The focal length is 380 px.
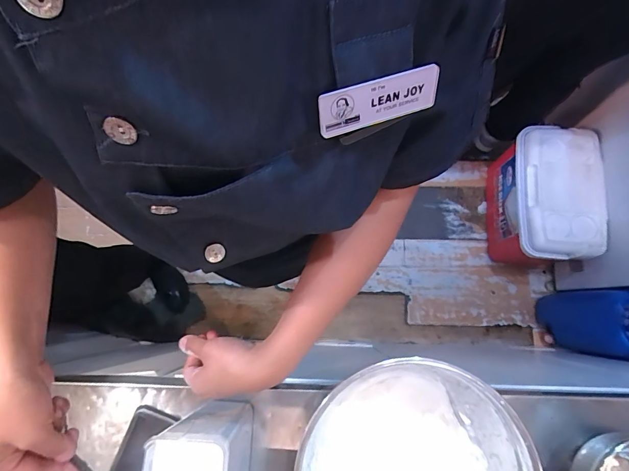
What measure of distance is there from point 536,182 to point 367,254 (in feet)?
3.000

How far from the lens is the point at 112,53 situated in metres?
0.176

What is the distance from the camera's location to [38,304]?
1.146 feet

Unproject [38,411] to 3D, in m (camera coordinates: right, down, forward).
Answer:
(-0.225, 0.143, 0.307)

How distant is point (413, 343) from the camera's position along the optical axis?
1276 mm

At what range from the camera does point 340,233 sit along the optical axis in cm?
36.5

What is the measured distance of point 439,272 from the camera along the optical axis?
4.411 ft

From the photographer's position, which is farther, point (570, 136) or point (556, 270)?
point (556, 270)

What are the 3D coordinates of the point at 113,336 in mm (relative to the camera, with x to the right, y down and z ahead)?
(-650, 328, 1219)

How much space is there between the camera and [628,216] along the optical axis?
39.51 inches

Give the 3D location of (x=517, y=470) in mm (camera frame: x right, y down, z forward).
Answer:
(226, 262, 420)

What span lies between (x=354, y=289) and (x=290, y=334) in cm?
7.7

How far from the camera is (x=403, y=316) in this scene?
4.305 ft

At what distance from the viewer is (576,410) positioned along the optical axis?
579 mm

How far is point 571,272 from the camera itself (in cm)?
119.1

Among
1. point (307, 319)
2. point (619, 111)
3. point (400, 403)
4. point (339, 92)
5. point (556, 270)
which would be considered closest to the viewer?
point (339, 92)

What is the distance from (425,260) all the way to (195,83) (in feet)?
4.196

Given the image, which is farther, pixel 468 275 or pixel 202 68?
pixel 468 275

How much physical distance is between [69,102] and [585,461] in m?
0.669

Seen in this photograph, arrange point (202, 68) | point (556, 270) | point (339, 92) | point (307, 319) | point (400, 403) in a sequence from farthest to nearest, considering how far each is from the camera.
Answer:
point (556, 270) → point (400, 403) → point (307, 319) → point (339, 92) → point (202, 68)

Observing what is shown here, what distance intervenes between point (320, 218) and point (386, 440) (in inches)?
14.85

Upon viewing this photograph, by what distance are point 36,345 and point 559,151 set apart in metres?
1.242
